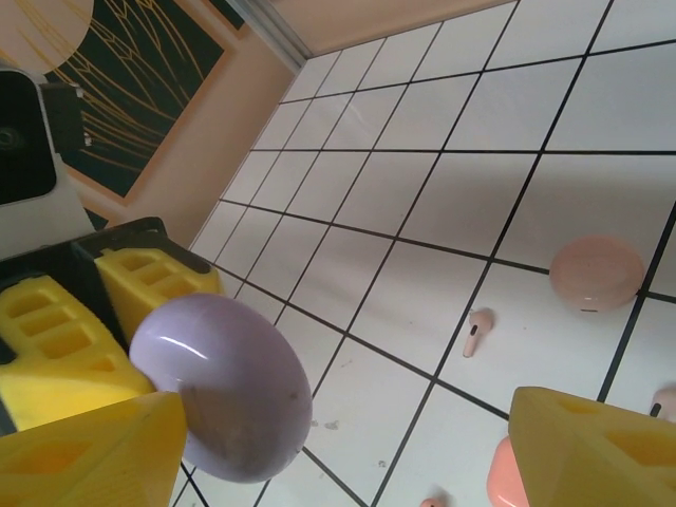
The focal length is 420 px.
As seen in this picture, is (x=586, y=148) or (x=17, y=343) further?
(x=586, y=148)

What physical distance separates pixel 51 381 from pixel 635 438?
11.7 centimetres

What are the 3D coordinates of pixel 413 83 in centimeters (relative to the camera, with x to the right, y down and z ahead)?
(9.1, -20.8, 49.7)

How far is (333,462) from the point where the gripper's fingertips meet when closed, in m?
0.260

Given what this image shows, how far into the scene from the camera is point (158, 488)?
0.082m

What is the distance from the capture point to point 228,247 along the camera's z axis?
599 millimetres

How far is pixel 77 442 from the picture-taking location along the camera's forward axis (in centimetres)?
7.1

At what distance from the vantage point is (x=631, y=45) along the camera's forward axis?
328 millimetres

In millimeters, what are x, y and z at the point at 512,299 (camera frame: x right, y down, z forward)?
(123, 29, 292)

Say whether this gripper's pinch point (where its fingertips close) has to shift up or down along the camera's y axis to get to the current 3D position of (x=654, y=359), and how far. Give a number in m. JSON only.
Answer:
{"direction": "down", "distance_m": 0.021}

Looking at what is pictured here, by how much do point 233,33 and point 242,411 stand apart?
30.83 inches

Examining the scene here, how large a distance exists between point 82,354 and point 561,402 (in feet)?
0.352

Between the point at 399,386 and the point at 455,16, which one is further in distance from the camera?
the point at 455,16

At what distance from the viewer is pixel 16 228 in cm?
14.3

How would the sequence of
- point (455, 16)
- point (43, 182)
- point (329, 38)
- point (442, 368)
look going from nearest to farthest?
point (43, 182) < point (442, 368) < point (455, 16) < point (329, 38)

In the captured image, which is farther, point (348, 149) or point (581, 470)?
point (348, 149)

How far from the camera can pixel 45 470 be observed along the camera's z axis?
7.1cm

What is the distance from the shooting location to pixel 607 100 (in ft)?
1.045

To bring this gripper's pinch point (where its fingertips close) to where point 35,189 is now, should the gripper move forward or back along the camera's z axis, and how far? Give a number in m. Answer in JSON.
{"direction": "forward", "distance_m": 0.047}

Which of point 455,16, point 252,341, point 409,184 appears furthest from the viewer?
point 455,16

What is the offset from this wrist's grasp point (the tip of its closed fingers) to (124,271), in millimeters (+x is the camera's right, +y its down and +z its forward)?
(-71, -30, 40)

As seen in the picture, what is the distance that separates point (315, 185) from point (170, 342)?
454 mm

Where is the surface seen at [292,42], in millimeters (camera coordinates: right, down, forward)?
(-85, -399, 769)

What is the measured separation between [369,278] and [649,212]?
0.714ft

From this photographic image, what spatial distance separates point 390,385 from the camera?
322 mm

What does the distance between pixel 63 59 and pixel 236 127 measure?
27.1cm

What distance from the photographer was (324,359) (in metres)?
0.378
